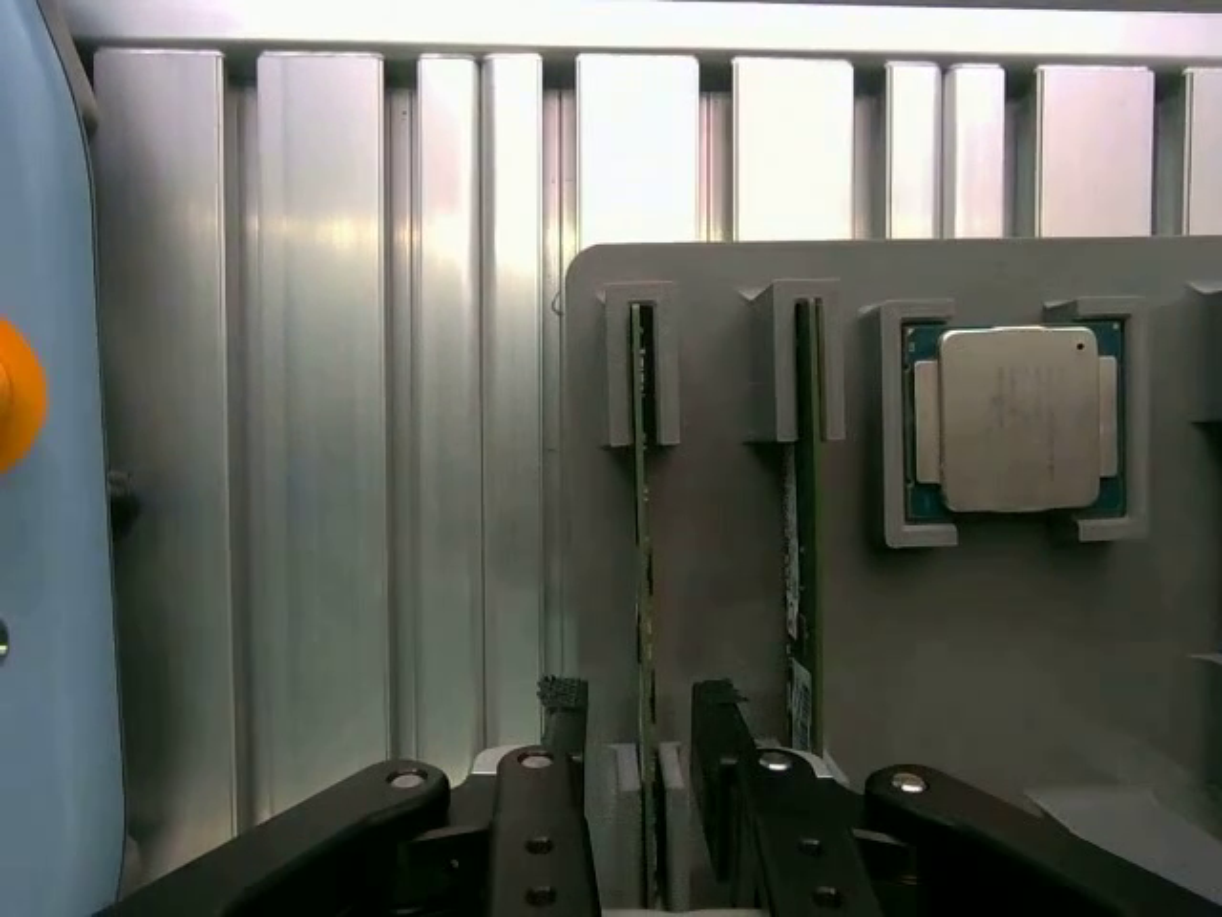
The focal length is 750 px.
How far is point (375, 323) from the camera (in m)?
0.190
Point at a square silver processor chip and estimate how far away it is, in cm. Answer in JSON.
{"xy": [1020, 419], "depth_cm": 17.4}
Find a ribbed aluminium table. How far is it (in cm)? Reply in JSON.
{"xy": [344, 478], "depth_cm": 19.0}
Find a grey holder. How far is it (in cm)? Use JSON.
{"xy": [957, 631], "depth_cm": 18.9}
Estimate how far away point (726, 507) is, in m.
0.185
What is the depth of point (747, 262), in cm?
18.5
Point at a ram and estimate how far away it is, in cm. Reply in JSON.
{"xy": [646, 556], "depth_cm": 16.8}
